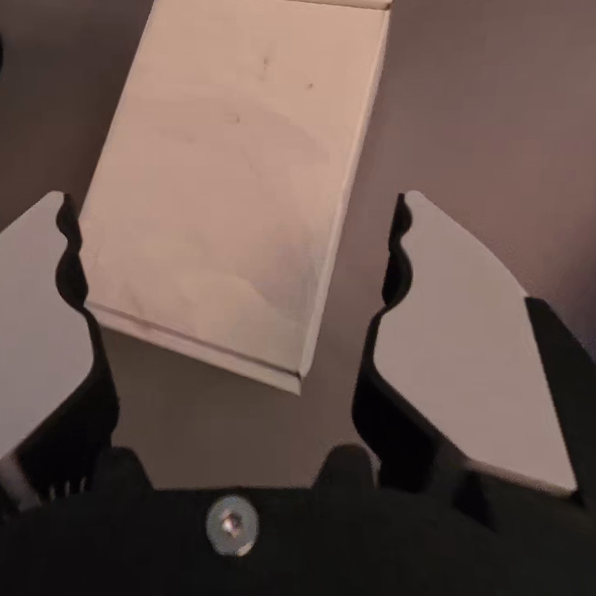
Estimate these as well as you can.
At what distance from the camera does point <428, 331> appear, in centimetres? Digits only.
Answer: 8.6
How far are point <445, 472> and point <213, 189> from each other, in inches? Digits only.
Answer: 5.2
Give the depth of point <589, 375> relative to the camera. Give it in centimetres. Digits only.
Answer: 8.2
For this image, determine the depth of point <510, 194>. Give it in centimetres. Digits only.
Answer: 21.6
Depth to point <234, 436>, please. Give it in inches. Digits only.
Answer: 8.8
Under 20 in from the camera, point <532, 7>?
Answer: Yes.
